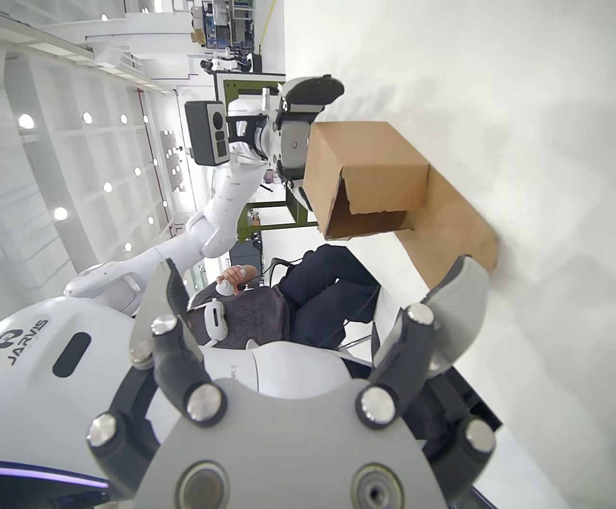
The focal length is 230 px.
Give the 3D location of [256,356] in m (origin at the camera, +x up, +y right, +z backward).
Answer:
(-0.204, -0.080, -0.418)

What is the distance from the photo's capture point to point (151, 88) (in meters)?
6.30

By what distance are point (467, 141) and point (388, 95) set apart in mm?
110

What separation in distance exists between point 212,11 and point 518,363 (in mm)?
6473

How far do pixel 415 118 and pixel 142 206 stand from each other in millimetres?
7964

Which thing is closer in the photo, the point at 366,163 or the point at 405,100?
the point at 366,163

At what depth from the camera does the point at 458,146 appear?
0.497 feet

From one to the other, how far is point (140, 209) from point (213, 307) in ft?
23.41

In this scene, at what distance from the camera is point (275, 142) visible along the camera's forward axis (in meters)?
0.29

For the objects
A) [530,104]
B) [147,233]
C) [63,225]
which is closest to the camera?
[530,104]

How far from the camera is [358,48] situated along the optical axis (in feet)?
0.83

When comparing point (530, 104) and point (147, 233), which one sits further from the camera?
point (147, 233)

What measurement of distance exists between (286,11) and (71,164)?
20.234ft

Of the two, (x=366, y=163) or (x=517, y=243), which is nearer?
(x=517, y=243)

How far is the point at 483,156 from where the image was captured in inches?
5.32

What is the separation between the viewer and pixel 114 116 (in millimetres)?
5638

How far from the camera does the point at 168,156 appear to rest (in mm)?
6813

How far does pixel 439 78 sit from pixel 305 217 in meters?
1.07

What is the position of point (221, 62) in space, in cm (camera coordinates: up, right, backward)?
(324.6, -138.7, -388.2)

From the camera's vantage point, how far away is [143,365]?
74 millimetres

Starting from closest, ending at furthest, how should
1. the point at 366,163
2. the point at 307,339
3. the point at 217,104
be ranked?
the point at 366,163 → the point at 217,104 → the point at 307,339

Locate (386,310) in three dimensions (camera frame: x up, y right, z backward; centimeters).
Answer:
(-21.0, 27.9, -72.8)

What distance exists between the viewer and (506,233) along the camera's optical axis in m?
0.13
